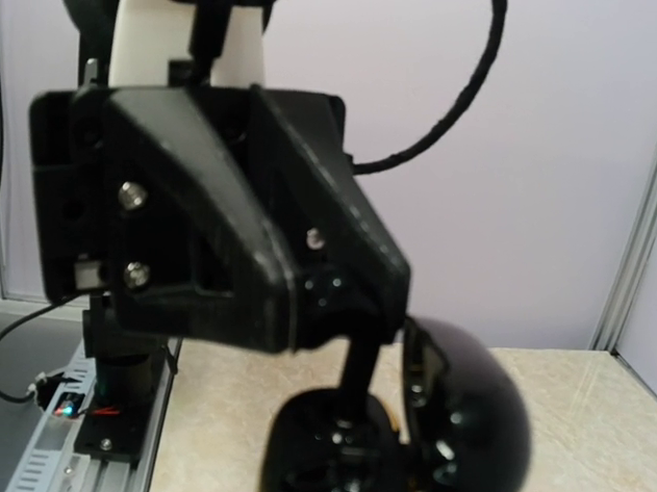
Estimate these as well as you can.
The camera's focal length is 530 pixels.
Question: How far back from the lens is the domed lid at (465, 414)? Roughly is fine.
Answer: Somewhere near 7 centimeters.

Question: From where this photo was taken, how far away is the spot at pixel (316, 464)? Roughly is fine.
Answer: The depth is 8 centimeters.

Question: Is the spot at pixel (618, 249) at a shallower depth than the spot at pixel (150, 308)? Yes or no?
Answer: No

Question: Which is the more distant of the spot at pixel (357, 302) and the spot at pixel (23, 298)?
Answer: The spot at pixel (23, 298) is more distant.

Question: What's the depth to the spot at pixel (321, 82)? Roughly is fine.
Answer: 69 centimeters, roughly.

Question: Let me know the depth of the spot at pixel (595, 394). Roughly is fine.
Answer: It's 73 centimeters away.

